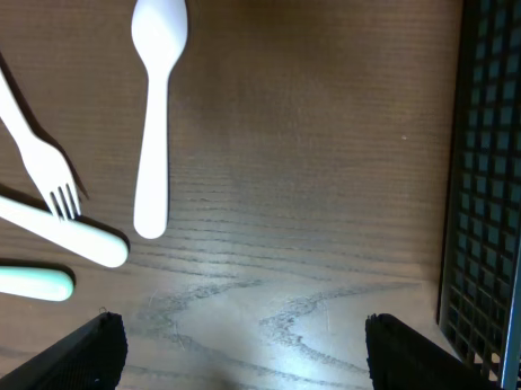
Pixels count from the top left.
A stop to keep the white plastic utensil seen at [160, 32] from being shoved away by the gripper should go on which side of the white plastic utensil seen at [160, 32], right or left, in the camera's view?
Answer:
Left.
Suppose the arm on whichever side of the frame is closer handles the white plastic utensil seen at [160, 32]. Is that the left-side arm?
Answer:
Yes.
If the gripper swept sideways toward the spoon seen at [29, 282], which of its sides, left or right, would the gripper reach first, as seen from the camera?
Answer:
Right.
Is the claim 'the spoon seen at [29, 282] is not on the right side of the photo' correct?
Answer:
Yes.
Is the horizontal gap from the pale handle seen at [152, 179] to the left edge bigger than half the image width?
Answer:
No.
